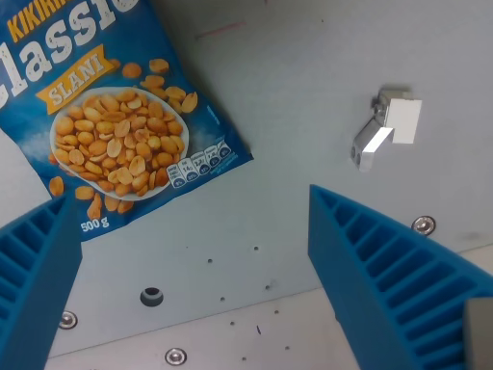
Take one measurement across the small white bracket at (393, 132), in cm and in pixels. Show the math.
Physical size ~ 3.2 cm
Endpoints: (368, 121), (414, 142)
Size in pixels = sqrt((414 - 368)**2 + (142 - 121)**2) = 51 px
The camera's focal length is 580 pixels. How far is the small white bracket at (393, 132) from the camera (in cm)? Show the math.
Distance from the camera = focal length * physical size / size in pixels = 580 * 3.2 / 51 = 36.4 cm
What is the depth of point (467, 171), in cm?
41.0
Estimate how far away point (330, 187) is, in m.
0.42
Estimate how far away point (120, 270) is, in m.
0.44
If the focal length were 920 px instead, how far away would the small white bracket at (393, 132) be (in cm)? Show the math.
Distance from the camera = focal length * physical size / size in pixels = 920 * 3.2 / 51 = 57.7 cm
